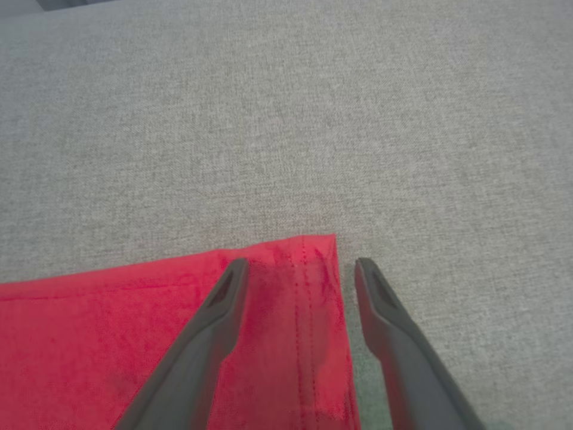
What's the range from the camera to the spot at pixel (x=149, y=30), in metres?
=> 0.166
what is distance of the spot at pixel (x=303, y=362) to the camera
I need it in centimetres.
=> 10.3
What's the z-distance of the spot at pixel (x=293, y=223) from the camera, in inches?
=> 4.8
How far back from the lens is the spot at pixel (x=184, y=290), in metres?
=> 0.112
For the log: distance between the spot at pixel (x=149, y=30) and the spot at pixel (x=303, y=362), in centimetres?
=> 18.3
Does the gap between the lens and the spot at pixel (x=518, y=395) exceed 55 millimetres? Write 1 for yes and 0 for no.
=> 1
